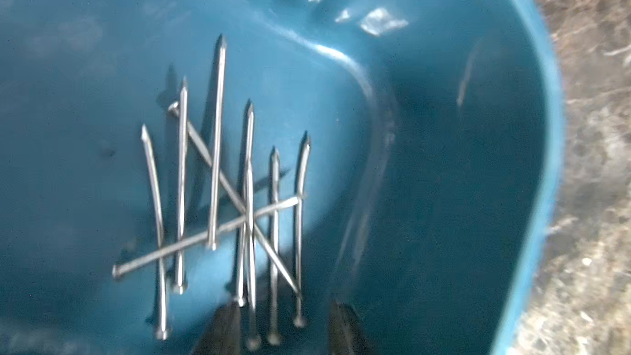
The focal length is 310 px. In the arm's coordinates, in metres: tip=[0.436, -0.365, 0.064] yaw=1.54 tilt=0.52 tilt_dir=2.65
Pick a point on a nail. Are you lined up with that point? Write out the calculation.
Nail: pixel (221, 42)
Where the gripper would land: (265, 271)
Gap right in the image ≈ -0.018 m
Gap up in the image ≈ 0.086 m
Image right, in the arm's axes = (cos(yaw), sin(yaw)) = (cos(1.54), sin(1.54)) = (0.031, 1.000)
Image up, in the arm's axes = (-sin(yaw), cos(yaw)) = (-1.000, 0.031)
Move = gap right × image right + gap up × image up = -0.018 × (0.031, 1.000) + 0.086 × (-1.000, 0.031) = (-0.087, -0.015) m
Goal = tip + move = (0.436, -0.365) + (-0.087, -0.015) = (0.349, -0.380) m
Length of the move = √((-0.087)² + (-0.015)²) = 0.088 m
Lined up (within 0.02 m)? 0.088 ≥ 0.02, so no
